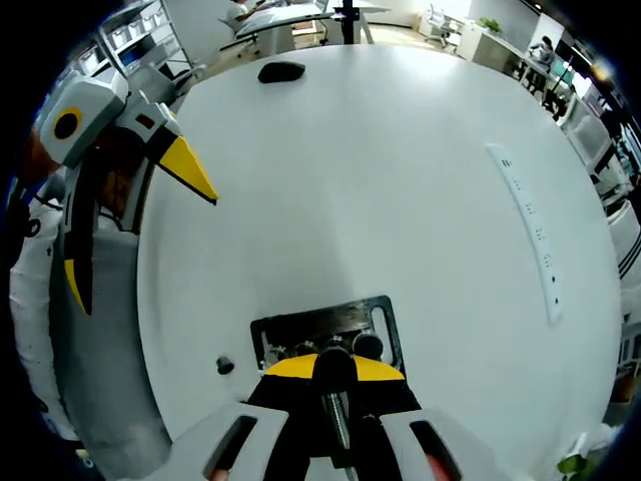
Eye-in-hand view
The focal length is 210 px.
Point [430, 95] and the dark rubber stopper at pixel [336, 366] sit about 44.1 cm from each other.
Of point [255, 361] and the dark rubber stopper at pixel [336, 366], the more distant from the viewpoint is point [255, 361].
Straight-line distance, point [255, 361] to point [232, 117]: 36.8 cm.
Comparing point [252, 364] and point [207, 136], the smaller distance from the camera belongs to point [252, 364].
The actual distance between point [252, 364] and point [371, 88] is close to 44.2 cm.
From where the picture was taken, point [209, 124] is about 28.1 cm away.
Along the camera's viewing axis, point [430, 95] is 27.9 cm out.
